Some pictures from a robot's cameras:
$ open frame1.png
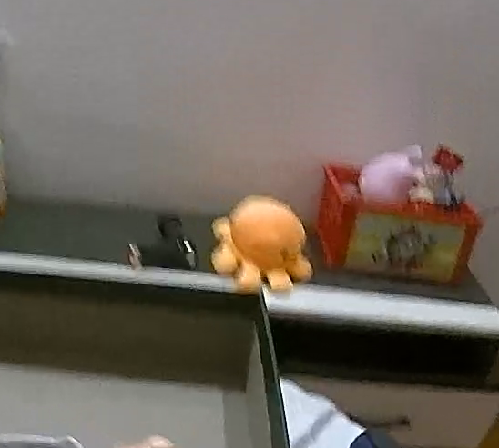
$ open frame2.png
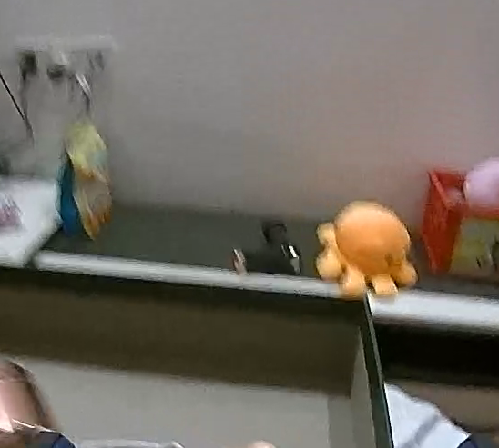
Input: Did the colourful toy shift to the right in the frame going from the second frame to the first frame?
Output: no
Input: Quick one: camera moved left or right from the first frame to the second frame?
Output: left
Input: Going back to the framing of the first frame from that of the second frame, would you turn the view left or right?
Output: right
